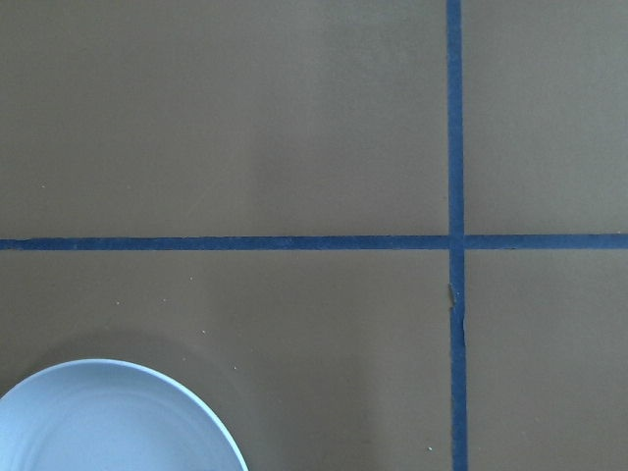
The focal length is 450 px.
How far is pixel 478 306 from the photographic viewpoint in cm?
31.6

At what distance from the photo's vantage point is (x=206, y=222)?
343mm

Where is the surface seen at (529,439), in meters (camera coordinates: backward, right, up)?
(-0.308, 0.146, -0.140)

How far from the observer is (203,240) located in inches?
13.51

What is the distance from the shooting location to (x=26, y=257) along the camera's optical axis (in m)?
0.36

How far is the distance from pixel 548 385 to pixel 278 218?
22.0 centimetres

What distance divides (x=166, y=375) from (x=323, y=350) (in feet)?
0.40

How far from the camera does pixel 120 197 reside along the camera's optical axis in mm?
353

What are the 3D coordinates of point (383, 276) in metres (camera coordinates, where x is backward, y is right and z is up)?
(-0.325, 0.049, -0.030)

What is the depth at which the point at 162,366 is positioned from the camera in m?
0.34

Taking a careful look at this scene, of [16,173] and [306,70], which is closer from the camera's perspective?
[306,70]

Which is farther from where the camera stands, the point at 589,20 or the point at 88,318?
the point at 88,318

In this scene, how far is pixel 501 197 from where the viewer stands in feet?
1.04

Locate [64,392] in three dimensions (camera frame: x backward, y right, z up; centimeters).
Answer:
(-33.3, -18.4, -11.6)

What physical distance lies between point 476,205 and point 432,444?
6.67 inches

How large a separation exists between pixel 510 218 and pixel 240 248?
0.637ft

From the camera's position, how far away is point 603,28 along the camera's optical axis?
312 mm

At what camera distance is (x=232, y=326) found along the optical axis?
0.34m

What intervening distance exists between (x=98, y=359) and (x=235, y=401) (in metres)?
0.10

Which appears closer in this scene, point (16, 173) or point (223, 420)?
point (223, 420)

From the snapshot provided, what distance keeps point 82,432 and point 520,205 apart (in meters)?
0.36
